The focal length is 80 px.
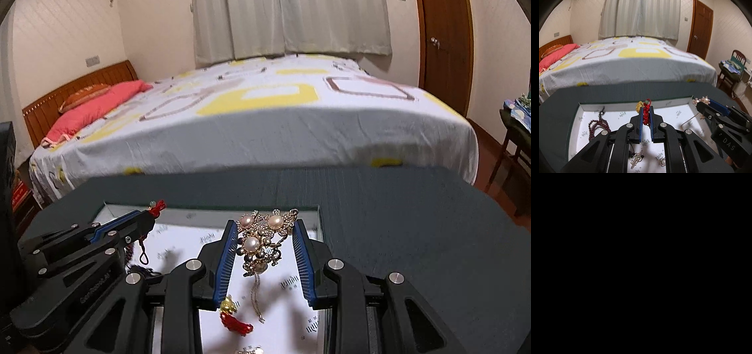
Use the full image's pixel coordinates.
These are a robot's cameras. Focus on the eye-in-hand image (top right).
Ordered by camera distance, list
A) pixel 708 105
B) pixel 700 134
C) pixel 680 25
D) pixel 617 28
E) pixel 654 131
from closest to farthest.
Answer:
pixel 654 131 < pixel 708 105 < pixel 700 134 < pixel 617 28 < pixel 680 25

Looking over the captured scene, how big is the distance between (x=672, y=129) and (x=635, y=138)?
3.6 cm

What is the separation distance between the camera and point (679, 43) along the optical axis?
1611mm

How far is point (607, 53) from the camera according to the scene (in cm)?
40.3

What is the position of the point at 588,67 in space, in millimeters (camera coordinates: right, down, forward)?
(-273, -99, 301)

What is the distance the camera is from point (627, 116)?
0.635 feet

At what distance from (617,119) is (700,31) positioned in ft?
8.060

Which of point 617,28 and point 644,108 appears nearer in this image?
point 644,108

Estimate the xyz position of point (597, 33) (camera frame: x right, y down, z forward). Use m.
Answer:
(-1.037, -1.186, 1.186)

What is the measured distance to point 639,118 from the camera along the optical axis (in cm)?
9.1

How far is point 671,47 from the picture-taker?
2.269 ft

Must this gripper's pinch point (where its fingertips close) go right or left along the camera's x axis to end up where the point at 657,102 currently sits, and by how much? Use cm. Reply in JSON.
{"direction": "right", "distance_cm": 2.8}

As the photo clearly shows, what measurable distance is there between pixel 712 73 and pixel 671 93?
0.390 meters

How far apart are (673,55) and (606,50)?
450 mm

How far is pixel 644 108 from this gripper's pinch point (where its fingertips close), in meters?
0.008

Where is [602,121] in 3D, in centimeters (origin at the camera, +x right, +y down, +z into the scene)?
(-10.6, 7.8, 16.5)

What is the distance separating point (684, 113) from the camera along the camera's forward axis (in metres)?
0.209

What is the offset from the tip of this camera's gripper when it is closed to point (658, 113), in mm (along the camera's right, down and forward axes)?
(31, 29, 77)

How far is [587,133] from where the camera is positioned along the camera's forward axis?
13.8cm

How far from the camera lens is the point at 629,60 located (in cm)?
32.1

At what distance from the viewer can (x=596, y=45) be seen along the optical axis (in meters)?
0.710

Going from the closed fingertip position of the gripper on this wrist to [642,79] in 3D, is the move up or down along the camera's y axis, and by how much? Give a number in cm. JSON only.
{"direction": "up", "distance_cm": 7.7}

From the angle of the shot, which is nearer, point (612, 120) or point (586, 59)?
point (612, 120)

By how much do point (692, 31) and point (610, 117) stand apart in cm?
224.8

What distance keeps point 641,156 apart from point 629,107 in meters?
0.121

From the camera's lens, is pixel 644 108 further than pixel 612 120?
No

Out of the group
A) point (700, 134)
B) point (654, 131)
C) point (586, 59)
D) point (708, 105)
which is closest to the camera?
point (654, 131)
